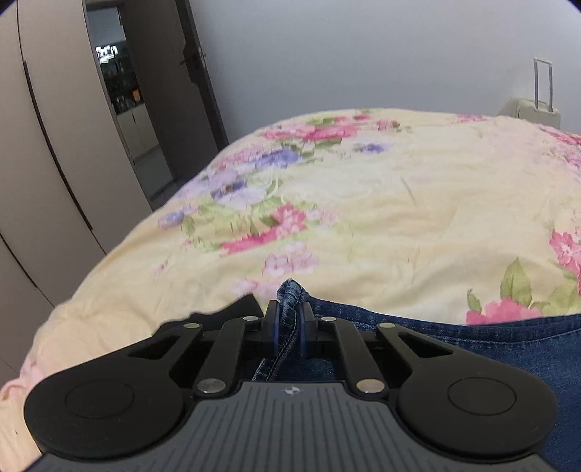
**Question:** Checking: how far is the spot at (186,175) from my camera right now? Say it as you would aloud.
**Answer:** ninety-five inches

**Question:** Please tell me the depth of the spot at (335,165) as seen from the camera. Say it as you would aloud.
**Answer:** nineteen inches

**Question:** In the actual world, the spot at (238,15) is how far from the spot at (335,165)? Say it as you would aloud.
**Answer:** seventy-seven inches

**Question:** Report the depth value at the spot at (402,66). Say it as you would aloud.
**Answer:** fifty-seven inches

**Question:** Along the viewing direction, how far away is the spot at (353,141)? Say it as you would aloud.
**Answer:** twenty-three inches

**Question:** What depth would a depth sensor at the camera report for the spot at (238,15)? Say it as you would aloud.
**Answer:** sixty inches

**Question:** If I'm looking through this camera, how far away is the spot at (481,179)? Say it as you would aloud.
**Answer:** fourteen inches

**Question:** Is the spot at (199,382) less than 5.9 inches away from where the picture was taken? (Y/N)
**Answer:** Y

